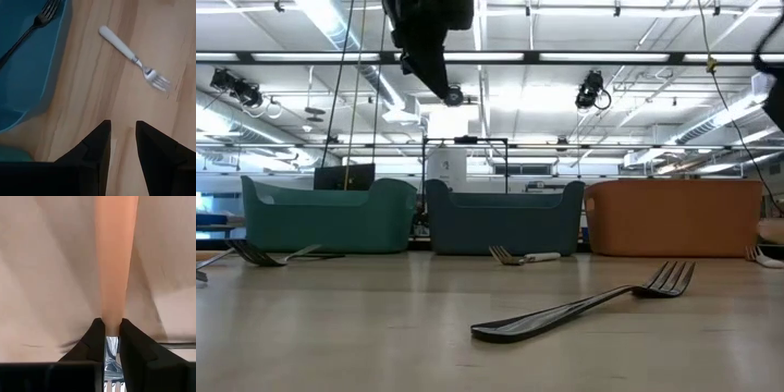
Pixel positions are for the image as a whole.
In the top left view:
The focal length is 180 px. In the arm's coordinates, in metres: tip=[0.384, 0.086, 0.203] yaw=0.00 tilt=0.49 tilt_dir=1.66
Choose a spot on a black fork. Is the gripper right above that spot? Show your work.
Black fork: pixel (3, 59)
Where the gripper would land: (121, 127)
Error right in the picture ~ -0.219 m
Error up in the picture ~ 0.123 m
Picture right, in the arm's axes = (cos(yaw), sin(yaw)) = (cos(0.00), sin(0.00)) = (1.000, 0.000)
Picture up, in the arm's axes = (-sin(yaw), cos(yaw)) = (0.000, 1.000)
Move = error right * picture right + error up * picture up = -0.219 * (1.000, 0.000) + 0.123 * (0.000, 1.000) = (-0.219, 0.123) m
Target = tip + move = (0.384, 0.086) + (-0.219, 0.123) = (0.165, 0.209) m
Length of the move = sqrt((-0.219)**2 + 0.123**2) = 0.251 m
Lined up (within 0.02 m)? 0.251 >= 0.02, so no
